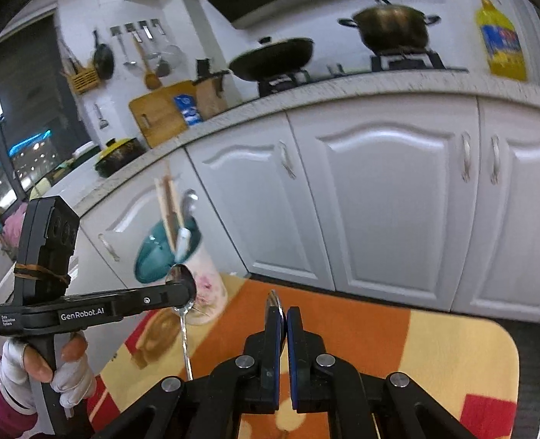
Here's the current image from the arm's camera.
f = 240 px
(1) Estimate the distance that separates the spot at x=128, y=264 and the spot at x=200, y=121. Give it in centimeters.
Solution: The distance is about 77 centimeters.
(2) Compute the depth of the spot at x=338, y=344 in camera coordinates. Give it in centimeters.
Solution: The spot at x=338, y=344 sits about 23 centimeters away.
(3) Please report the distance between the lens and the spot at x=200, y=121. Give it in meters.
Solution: I'd estimate 1.09 meters.
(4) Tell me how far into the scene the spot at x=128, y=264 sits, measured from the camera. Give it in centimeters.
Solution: Its depth is about 67 centimeters.
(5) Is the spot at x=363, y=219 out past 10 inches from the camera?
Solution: yes
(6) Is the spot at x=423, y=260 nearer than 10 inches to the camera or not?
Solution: no
